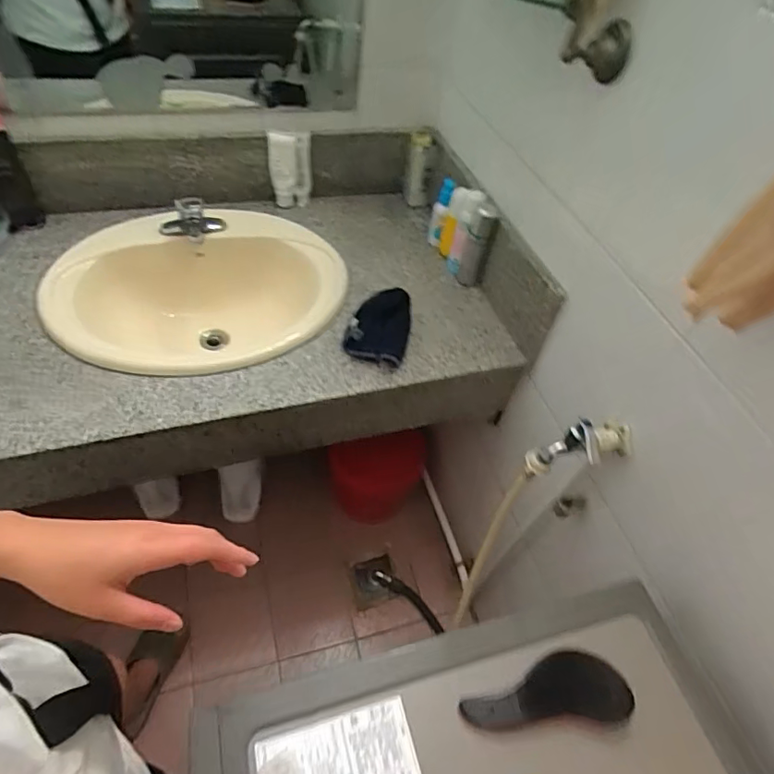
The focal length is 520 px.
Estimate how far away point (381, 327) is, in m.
0.911
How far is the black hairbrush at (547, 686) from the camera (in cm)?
55.0
